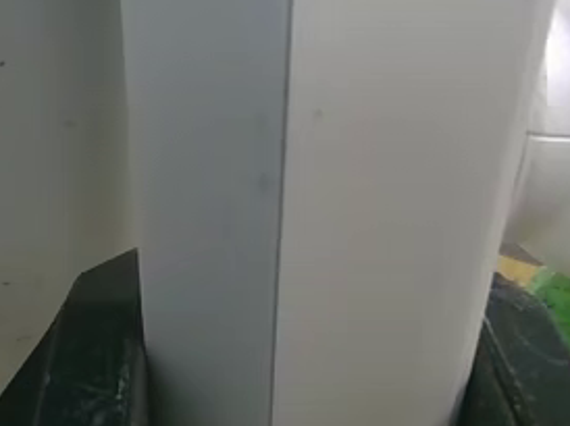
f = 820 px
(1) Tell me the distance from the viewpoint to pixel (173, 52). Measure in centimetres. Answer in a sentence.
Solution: The distance between the lens and pixel (173, 52) is 5.8 cm.
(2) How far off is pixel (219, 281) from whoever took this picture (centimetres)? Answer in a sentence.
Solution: Looking through the camera, pixel (219, 281) is about 6.3 cm away.
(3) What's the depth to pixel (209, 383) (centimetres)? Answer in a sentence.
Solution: The camera is separated from pixel (209, 383) by 6.7 cm.
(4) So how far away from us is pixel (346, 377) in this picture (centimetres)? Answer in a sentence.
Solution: In camera coordinates, pixel (346, 377) has a depth of 6.6 cm.
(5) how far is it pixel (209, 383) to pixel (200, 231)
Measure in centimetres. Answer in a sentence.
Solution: The actual distance between pixel (209, 383) and pixel (200, 231) is close to 1.4 cm.
